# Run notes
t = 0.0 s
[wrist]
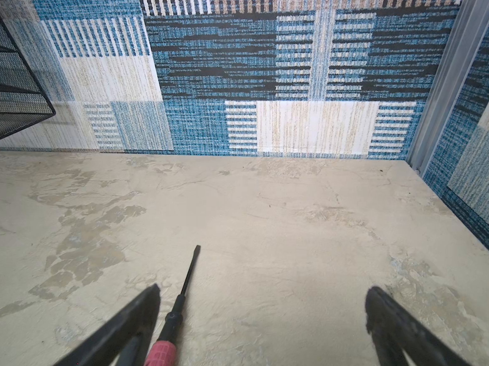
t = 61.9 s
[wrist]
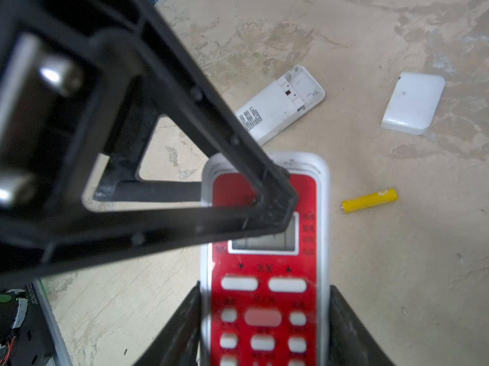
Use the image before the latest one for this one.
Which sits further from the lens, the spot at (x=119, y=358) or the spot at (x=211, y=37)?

spot at (x=211, y=37)

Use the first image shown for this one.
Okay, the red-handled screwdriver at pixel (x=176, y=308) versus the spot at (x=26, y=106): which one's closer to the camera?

red-handled screwdriver at pixel (x=176, y=308)

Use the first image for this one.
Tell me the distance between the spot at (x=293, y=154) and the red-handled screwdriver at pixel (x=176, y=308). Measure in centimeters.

38.4

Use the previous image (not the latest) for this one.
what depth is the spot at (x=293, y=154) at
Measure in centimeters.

49.9

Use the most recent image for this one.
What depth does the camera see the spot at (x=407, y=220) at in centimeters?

15.9

